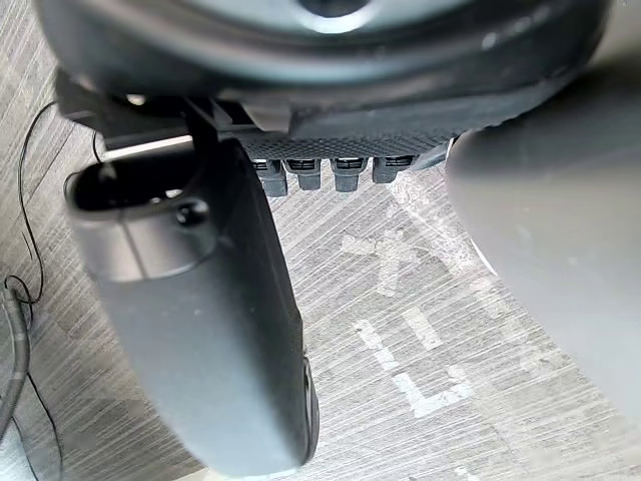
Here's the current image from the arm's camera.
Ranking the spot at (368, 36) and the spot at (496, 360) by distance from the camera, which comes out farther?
The spot at (496, 360).

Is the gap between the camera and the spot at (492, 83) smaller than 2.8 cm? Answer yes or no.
No.

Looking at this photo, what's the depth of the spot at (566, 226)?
13.8 cm.

